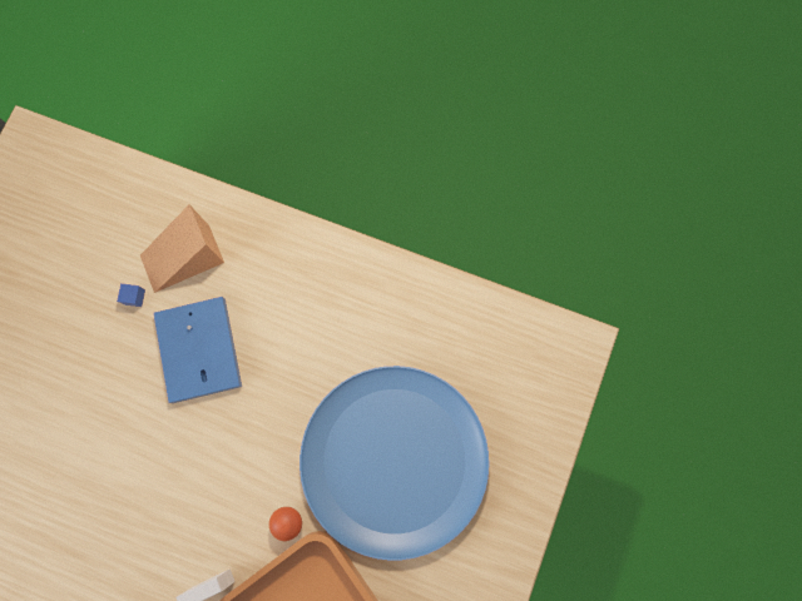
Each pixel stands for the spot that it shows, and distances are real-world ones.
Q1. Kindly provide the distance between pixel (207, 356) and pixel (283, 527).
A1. 23.2 centimeters

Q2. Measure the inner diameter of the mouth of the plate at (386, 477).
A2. 22.6 centimeters

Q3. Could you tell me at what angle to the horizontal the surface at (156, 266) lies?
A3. 41 degrees

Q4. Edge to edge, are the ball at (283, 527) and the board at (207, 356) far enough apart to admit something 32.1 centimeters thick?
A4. no

